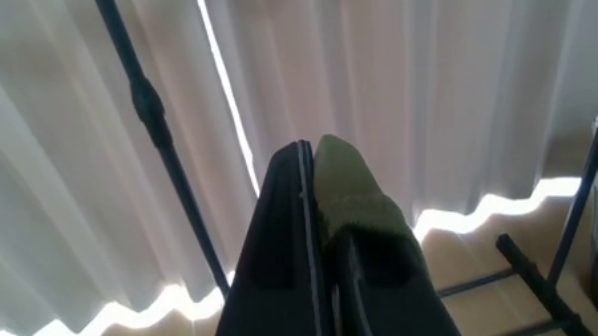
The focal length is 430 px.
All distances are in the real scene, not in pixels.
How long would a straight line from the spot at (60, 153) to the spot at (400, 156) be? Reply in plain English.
The real-world distance between the spot at (60, 153) and the spot at (400, 156) is approximately 77.4cm.
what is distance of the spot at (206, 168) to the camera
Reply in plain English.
Measured from the camera, the spot at (206, 168) is 100.4cm away.
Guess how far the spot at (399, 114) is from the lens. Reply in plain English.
The distance from the camera to the spot at (399, 114) is 100.8cm.
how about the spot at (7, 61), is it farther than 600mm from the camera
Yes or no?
yes
